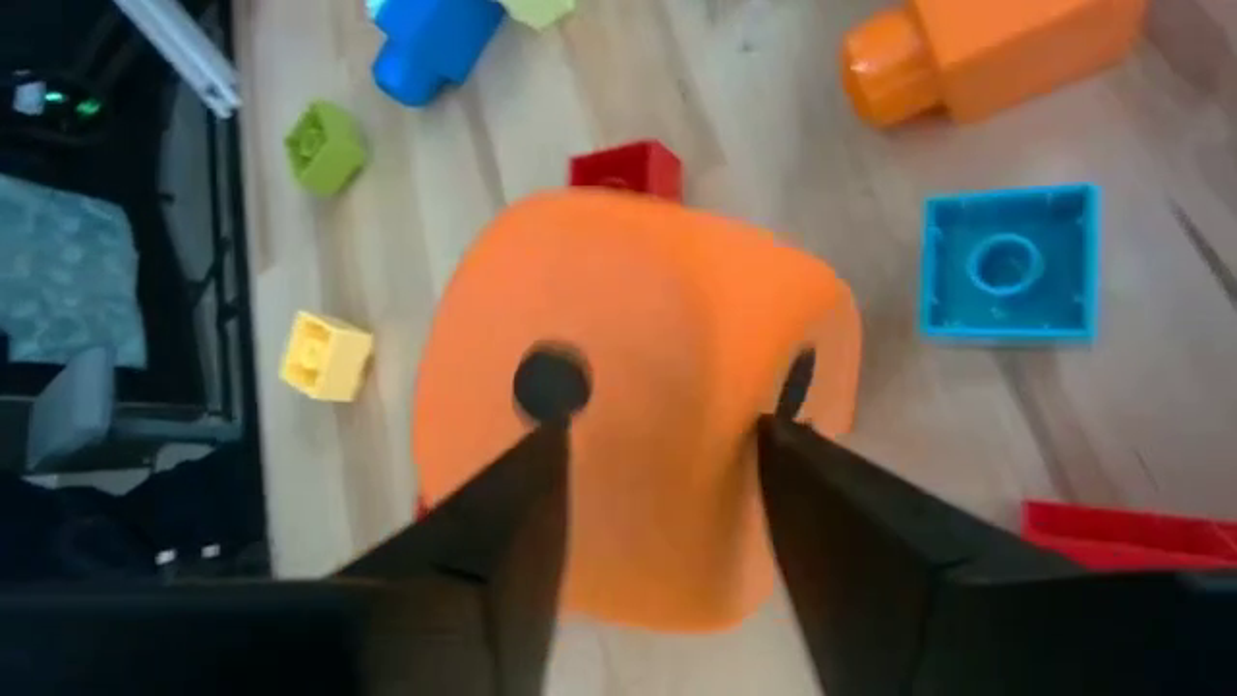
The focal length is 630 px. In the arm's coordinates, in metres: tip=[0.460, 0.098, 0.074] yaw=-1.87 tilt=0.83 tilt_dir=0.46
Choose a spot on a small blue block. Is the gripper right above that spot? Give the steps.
Small blue block: pixel (1011, 240)
Going straight down, the gripper lands at: (676, 452)
Offset right in the picture ≈ 0.050 m
Offset up in the picture ≈ 0.045 m
Picture right, in the arm's axes = (cos(yaw), sin(yaw)) = (cos(-1.87), sin(-1.87)) = (-0.295, -0.956)
Picture up, in the arm's axes = (-sin(yaw), cos(yaw)) = (0.956, -0.295)
Move = offset right * picture right + offset up * picture up = 0.050 * (-0.295, -0.956) + 0.045 * (0.956, -0.295) = (0.028, -0.061) m
Goal = tip + move = (0.460, 0.098) + (0.028, -0.061) = (0.488, 0.037) m
Distance to move = sqrt(0.028^2 + (-0.061)^2) = 0.067 m
Lined up (within 0.02 m)? 0.067 >= 0.02, so no
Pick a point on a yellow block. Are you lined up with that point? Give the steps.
Yellow block: pixel (329, 350)
Going straight down, the gripper lands at: (676, 452)
Offset right in the picture ≈ -0.196 m
Offset up in the picture ≈ 0.047 m
Picture right, in the arm's axes = (cos(yaw), sin(yaw)) = (cos(-1.87), sin(-1.87)) = (-0.295, -0.956)
Picture up, in the arm's axes = (-sin(yaw), cos(yaw)) = (0.956, -0.295)
Move = offset right * picture right + offset up * picture up = -0.196 * (-0.295, -0.956) + 0.047 * (0.956, -0.295) = (0.103, 0.174) m
Goal = tip + move = (0.460, 0.098) + (0.103, 0.174) = (0.563, 0.272) m
Distance to move = sqrt(0.103^2 + 0.174^2) = 0.202 m
Lined up (within 0.02 m)? 0.202 >= 0.02, so no
